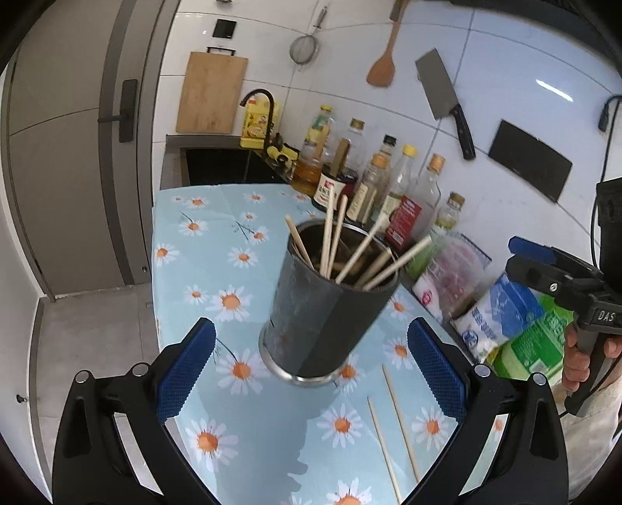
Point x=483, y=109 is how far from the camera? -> about 32.8 centimetres
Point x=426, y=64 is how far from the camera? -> about 39.0 centimetres
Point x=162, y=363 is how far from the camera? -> about 6.9 centimetres
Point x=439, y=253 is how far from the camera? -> about 41.3 centimetres
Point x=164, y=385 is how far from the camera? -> about 6.0 centimetres
